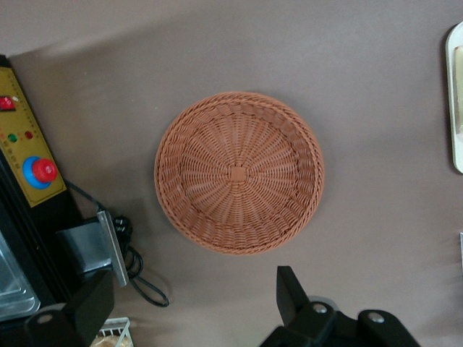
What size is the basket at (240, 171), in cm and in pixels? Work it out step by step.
Physical size ≈ 28.8 cm
Edges: (155, 173), (323, 173)
Apparent size = 323 − 155 = 168 px
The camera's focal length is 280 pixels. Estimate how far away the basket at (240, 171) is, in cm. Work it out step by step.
Distance from the camera = focal length × physical size / apparent size = 280 × 28.8 / 168 = 48.0 cm
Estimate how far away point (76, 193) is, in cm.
56.1
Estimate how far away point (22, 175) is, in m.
0.448
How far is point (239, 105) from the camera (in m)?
0.463
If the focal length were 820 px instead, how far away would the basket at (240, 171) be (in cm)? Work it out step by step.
Distance from the camera = focal length × physical size / apparent size = 820 × 28.8 / 168 = 140.6 cm
